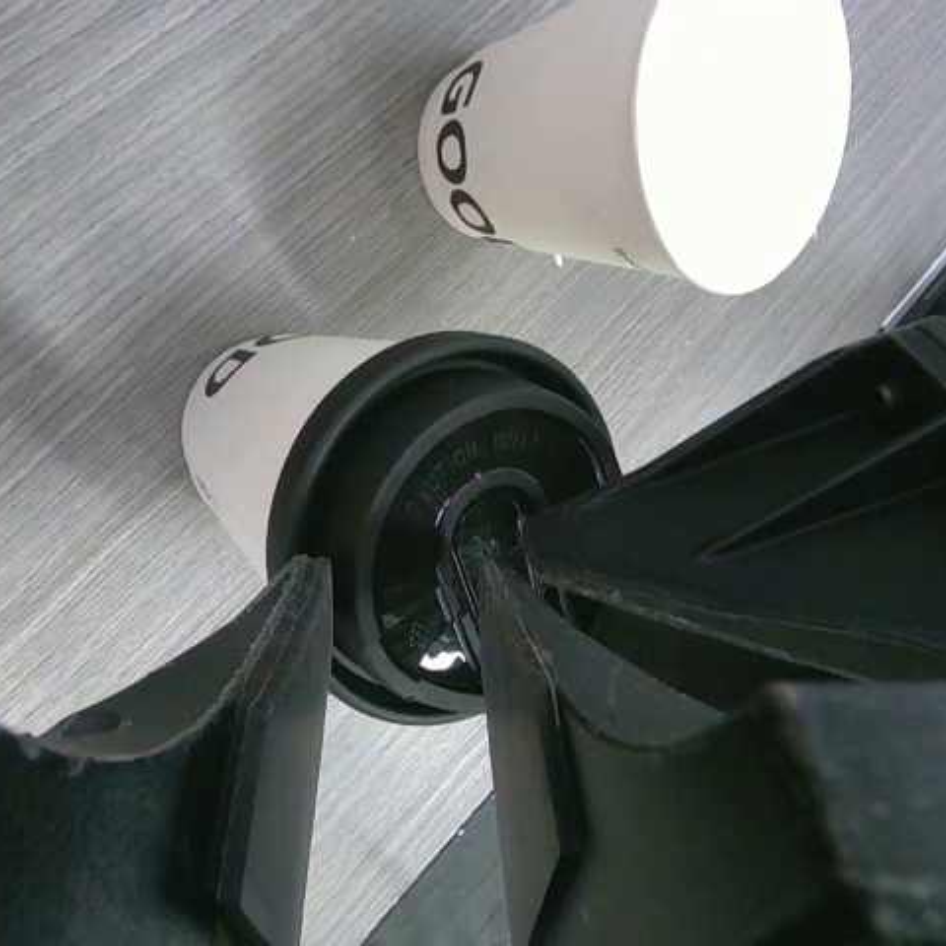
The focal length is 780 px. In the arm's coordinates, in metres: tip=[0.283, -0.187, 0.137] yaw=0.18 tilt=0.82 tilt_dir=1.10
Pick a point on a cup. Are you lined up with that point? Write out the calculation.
Cup: pixel (661, 136)
Spot straight below the gripper: (382, 560)
Offset right in the picture ≈ 0.078 m
Offset up in the picture ≈ 0.087 m
Picture right, in the arm's axes = (cos(yaw), sin(yaw)) = (cos(0.18), sin(0.18)) = (0.984, 0.179)
Picture up, in the arm's axes = (-sin(yaw), cos(yaw)) = (-0.179, 0.984)
Move = offset right × picture right + offset up × picture up = 0.078 × (0.984, 0.179) + 0.087 × (-0.179, 0.984) = (0.061, 0.100) m
New position = tip + move = (0.283, -0.187) + (0.061, 0.100) = (0.344, -0.087) m
Distance to move = √(0.061² + 0.100²) = 0.117 m
Lined up (within 0.02 m)? 0.117 ≥ 0.02, so no
